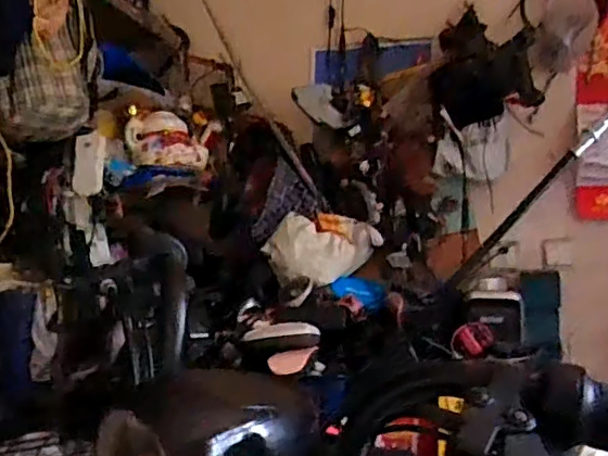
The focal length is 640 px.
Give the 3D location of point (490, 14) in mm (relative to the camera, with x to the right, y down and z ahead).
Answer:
(552, -631, 1887)

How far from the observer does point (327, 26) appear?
2.150m

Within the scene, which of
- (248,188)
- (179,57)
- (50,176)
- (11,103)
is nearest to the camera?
(11,103)

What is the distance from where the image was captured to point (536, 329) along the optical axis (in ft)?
5.364

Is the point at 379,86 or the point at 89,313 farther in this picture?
the point at 379,86

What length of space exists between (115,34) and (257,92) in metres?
0.511

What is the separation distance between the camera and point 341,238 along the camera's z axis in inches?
71.10

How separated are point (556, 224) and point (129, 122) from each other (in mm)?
1357

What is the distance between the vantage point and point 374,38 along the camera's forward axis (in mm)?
2085

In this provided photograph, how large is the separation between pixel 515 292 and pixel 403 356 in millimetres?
392

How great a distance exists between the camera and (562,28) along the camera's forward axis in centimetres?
176.8

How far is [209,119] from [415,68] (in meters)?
0.703

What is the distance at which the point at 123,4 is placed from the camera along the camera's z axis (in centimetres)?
214.7

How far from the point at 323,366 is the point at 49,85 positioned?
963mm

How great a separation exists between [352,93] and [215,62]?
0.520 m

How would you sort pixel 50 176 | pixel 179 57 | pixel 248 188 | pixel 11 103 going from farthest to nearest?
pixel 179 57
pixel 248 188
pixel 50 176
pixel 11 103

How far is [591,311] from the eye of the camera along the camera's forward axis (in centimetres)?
186.7

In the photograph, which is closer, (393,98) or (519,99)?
(519,99)

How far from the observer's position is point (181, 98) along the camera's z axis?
86.92 inches

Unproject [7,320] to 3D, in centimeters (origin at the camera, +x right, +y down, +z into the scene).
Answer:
(-80.0, 25.1, 174.2)

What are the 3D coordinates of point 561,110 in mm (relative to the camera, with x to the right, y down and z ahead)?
(760, -347, 1863)

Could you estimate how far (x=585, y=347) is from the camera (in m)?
1.871
